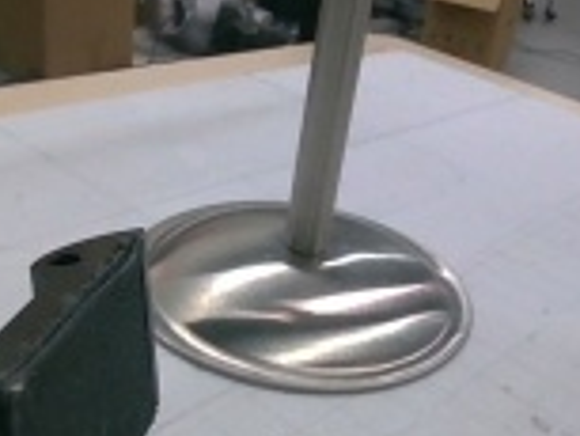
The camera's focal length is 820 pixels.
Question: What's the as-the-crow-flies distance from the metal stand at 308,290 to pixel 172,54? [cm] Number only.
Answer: 230.0

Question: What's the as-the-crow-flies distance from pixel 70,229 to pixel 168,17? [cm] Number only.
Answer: 226.3

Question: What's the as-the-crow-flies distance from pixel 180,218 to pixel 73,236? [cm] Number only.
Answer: 4.8

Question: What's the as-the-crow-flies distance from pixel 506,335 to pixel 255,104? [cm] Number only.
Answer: 27.3

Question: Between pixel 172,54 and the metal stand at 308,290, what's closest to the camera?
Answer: metal stand at 308,290

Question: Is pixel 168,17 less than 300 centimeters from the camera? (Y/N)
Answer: Y

